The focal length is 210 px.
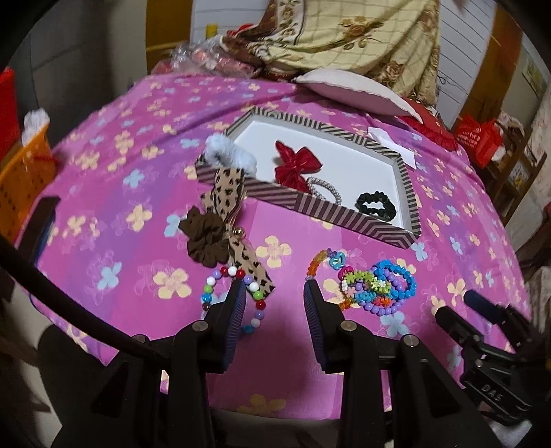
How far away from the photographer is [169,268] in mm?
209

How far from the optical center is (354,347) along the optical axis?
0.209 ft

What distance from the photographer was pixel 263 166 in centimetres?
32.7

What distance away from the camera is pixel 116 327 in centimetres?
15.7

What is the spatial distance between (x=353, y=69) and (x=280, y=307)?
0.966 m

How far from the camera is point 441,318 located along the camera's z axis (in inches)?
4.99

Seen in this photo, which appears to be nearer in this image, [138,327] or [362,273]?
[138,327]

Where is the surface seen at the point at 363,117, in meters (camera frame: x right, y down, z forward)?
(0.280, -0.365, 0.566)

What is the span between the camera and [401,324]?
20.6cm

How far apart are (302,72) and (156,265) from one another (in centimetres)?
96.2

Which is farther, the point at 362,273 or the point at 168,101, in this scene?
the point at 168,101

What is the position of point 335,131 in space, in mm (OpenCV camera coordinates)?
(122, -203, 387)

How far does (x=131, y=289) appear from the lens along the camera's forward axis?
0.186m

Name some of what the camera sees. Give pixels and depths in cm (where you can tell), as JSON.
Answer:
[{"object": "pale blue scrunchie", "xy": [228, 155], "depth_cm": 26.0}, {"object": "striped tray", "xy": [330, 210], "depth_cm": 25.9}, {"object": "leopard ribbon", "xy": [227, 192], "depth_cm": 21.8}, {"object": "multicolour bead bracelet", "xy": [253, 286]}, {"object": "red bow", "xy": [295, 165], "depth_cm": 31.2}, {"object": "pearl ring", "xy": [323, 187]}]

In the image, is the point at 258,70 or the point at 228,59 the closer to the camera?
the point at 228,59

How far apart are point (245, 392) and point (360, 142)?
1.485ft

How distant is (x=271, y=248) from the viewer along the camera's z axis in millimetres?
245

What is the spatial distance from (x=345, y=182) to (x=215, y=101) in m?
0.420
